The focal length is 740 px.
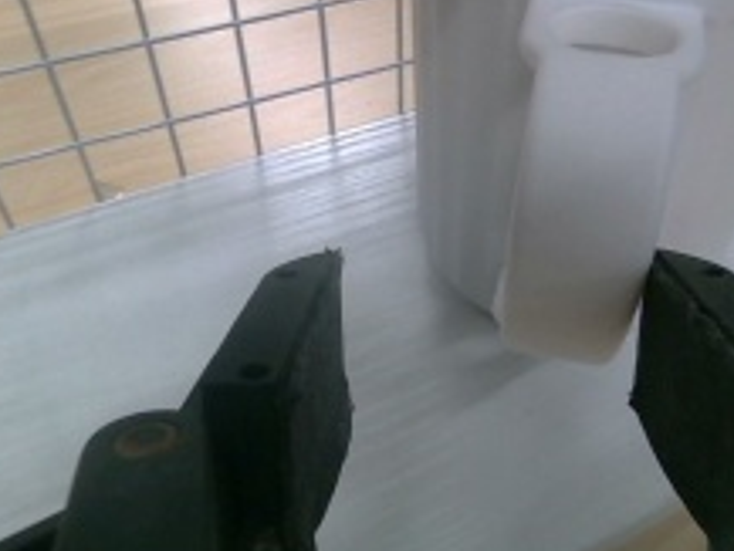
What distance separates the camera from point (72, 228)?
0.716 ft

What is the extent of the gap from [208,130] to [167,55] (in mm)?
64

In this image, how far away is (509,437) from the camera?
0.532 ft

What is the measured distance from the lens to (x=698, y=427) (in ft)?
0.267

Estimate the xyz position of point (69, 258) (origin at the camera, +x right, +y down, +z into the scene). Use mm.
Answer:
(-82, -5, 210)

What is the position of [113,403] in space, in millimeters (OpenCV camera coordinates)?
(-58, 30, 175)

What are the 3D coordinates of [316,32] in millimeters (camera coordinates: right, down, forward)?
(-22, -109, 331)

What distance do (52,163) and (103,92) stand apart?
1.86 inches

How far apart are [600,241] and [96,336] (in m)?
0.138

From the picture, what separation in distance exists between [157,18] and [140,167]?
116mm

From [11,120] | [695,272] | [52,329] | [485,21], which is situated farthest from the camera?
[11,120]

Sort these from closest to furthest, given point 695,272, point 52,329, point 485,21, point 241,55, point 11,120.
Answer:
point 695,272 < point 485,21 < point 52,329 < point 241,55 < point 11,120

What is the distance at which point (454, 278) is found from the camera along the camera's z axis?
0.618ft

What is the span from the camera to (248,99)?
22.6 centimetres

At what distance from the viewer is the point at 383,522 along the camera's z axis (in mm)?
151

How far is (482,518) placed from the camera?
0.149 meters

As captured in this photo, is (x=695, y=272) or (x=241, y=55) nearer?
(x=695, y=272)

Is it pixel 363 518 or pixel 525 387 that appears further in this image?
pixel 525 387

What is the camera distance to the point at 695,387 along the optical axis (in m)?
0.082

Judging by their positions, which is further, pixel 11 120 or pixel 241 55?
pixel 11 120

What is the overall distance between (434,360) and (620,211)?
0.307 feet

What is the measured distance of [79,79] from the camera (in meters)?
0.307

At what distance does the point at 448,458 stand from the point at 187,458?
0.102 meters
